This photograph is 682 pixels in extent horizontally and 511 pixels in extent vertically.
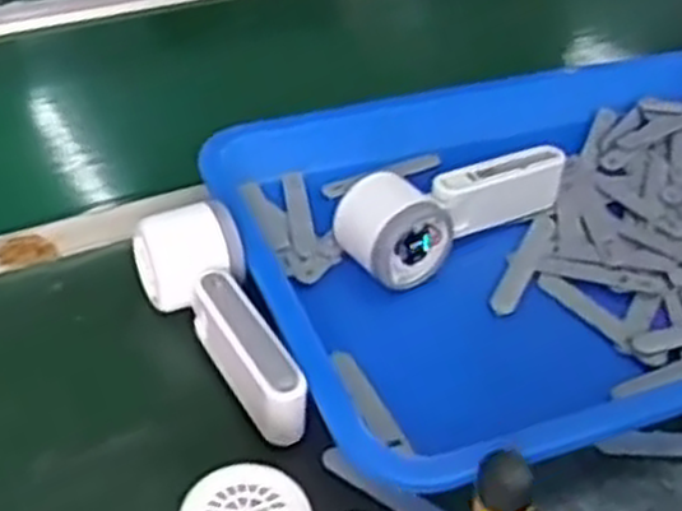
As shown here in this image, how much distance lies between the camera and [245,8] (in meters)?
1.720

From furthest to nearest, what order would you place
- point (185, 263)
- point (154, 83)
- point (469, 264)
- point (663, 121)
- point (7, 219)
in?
1. point (154, 83)
2. point (7, 219)
3. point (663, 121)
4. point (469, 264)
5. point (185, 263)

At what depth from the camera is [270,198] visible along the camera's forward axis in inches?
27.55

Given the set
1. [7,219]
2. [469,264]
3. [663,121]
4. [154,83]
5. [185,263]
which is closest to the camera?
[185,263]

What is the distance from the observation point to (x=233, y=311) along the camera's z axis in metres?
0.557

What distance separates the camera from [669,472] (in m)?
0.546

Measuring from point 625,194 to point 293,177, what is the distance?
23.2cm

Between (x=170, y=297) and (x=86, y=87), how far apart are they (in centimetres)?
131.4

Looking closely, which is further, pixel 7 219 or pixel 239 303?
pixel 7 219

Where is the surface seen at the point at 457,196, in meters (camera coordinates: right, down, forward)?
(0.074, -0.038, 0.660)

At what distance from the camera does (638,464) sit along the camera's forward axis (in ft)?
1.798

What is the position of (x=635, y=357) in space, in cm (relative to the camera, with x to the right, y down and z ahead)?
(16.9, 5.8, 59.9)

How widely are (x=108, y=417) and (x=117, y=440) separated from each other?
0.057ft

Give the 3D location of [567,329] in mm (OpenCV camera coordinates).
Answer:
(136, 44, 621)

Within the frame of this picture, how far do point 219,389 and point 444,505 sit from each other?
14.0 cm

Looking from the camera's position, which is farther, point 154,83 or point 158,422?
point 154,83

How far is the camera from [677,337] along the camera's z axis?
61.1 centimetres

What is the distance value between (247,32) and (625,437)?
51.73 inches

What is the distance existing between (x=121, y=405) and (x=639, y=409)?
0.931 ft

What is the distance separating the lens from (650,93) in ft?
2.679

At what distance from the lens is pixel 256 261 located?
0.605 m

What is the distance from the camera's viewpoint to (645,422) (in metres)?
0.568
